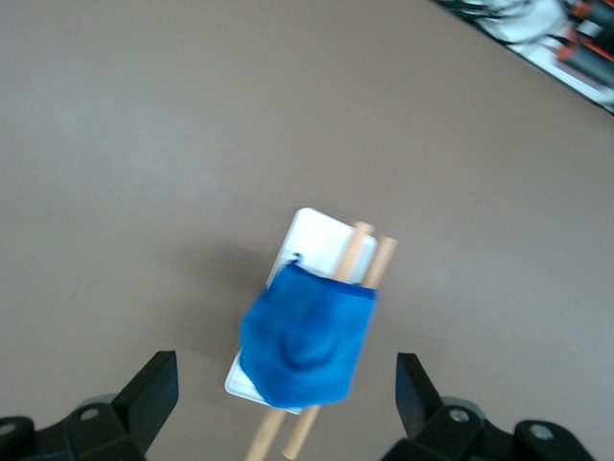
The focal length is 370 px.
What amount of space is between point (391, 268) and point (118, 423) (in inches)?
16.24

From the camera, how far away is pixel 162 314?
426mm

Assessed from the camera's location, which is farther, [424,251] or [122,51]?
[424,251]

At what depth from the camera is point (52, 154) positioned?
0.391 m

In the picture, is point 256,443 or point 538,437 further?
point 256,443

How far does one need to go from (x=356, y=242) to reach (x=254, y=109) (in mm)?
213

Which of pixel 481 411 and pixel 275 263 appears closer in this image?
pixel 275 263

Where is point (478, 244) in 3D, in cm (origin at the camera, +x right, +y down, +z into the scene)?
(23.3, 1.3, 51.2)

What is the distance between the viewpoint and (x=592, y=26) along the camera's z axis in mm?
502

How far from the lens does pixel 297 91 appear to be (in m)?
0.445

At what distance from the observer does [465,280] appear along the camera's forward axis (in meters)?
0.511

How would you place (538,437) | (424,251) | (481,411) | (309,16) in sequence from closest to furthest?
(538,437)
(309,16)
(424,251)
(481,411)

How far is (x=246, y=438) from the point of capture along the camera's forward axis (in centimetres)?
45.6

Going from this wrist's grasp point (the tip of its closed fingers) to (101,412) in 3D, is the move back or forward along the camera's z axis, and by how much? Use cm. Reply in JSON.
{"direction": "back", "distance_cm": 5.5}

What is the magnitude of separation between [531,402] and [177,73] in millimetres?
657

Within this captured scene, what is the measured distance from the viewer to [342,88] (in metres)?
0.457

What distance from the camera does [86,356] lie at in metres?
0.410

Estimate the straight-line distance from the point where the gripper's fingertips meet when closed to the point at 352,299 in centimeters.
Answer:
18.9

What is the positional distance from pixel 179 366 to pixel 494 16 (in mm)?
603

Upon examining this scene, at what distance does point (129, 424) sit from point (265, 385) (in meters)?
0.234

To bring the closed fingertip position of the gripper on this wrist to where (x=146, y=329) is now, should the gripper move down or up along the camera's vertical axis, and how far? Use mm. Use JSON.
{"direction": "down", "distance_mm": 46}

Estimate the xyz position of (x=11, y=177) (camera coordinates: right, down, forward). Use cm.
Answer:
(-31.0, -6.0, 38.4)

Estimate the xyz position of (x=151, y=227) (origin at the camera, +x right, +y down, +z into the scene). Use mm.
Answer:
(-179, -8, 418)

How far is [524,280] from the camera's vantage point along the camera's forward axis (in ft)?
1.748

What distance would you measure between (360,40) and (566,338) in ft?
1.713

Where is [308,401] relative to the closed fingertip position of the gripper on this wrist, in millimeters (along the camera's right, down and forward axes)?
(9, 86, 164)

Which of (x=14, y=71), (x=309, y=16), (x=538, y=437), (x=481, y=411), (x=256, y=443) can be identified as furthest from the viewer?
(x=481, y=411)
